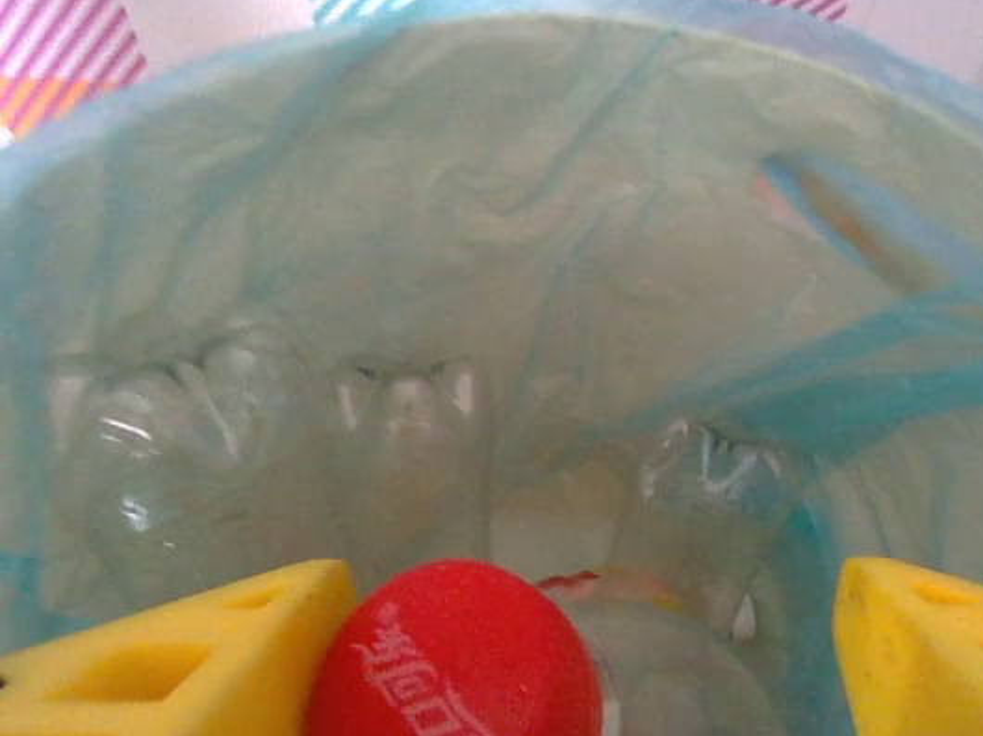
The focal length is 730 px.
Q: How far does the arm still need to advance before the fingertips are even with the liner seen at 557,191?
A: About 175 millimeters along the axis.
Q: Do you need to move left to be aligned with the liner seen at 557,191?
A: yes
